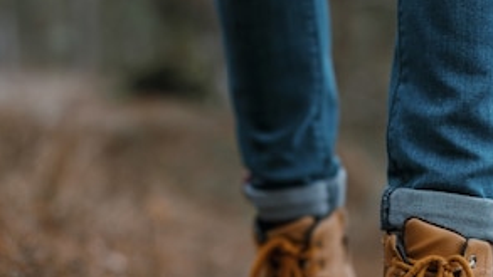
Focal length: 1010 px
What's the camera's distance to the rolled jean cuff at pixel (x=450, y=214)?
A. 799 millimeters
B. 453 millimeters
A.
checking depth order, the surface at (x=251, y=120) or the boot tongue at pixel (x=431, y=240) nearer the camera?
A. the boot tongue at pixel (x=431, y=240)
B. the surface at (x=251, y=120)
A.
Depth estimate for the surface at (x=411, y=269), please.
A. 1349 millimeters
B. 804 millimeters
B.
